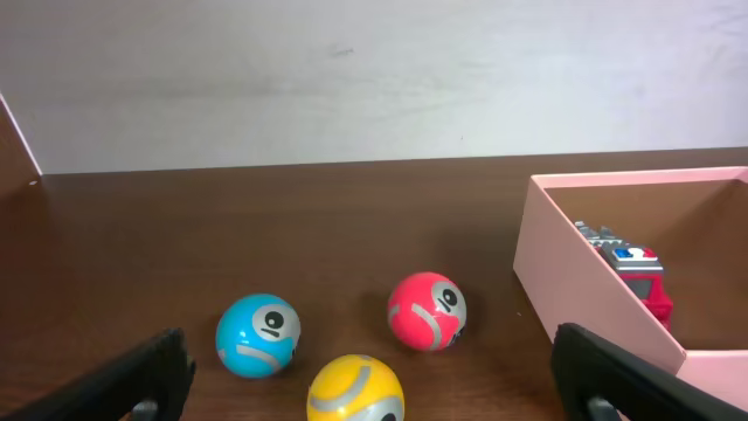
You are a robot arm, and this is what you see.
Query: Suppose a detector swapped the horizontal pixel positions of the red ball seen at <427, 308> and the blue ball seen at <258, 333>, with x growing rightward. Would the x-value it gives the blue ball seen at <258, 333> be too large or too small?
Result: too large
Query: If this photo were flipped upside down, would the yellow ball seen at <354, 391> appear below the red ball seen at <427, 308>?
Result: no
